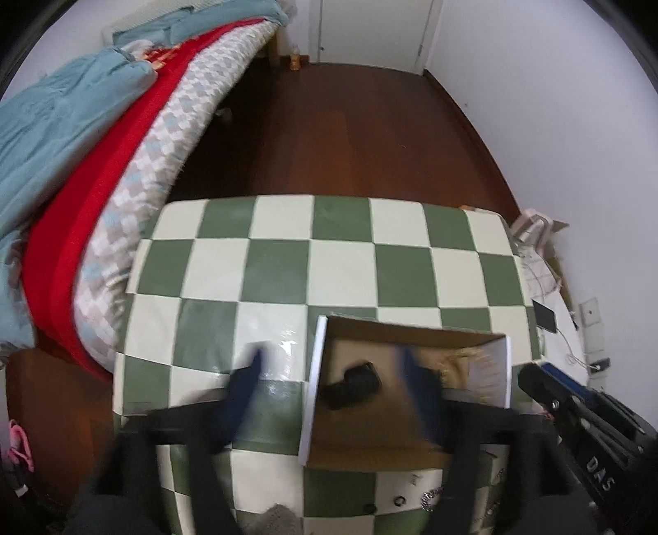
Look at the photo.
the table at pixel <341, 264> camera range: 29 centimetres
